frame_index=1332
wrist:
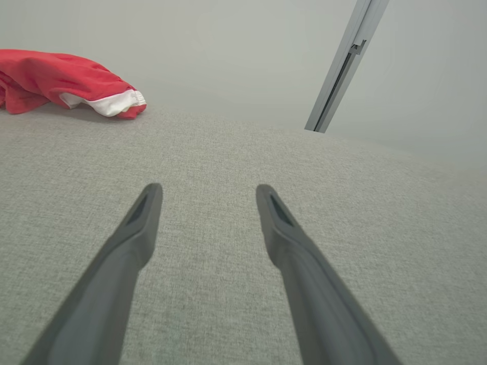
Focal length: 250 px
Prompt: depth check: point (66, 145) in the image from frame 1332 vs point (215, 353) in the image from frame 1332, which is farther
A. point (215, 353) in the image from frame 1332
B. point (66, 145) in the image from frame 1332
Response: B

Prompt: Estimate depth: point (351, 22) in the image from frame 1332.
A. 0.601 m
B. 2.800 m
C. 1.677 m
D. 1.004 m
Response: A

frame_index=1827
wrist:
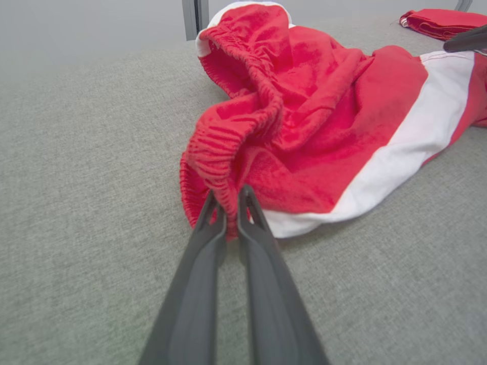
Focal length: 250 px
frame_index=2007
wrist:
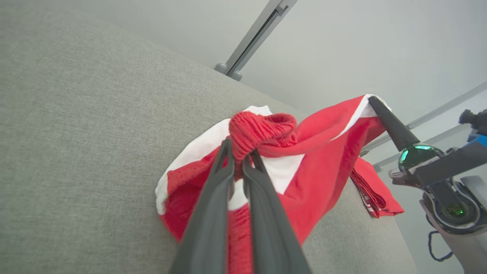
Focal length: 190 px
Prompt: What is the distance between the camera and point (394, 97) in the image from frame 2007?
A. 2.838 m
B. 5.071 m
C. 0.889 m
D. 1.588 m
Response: C

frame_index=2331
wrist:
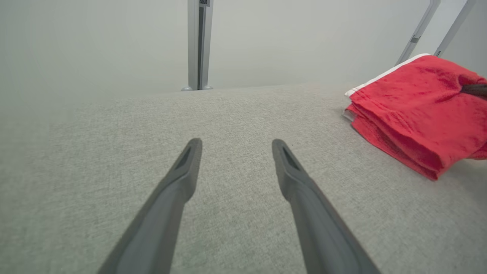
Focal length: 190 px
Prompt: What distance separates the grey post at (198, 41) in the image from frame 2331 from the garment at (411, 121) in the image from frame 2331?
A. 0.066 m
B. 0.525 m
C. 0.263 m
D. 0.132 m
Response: B

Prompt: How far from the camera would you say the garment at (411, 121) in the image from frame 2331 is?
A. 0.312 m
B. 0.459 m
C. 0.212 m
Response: C

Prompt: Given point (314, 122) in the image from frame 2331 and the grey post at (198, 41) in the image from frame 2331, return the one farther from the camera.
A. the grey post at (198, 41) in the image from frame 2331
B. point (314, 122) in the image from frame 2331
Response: A

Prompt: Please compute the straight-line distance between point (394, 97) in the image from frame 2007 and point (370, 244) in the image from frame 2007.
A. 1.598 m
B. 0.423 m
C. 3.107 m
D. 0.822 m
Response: D

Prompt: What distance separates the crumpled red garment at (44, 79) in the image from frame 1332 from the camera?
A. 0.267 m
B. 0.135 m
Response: A

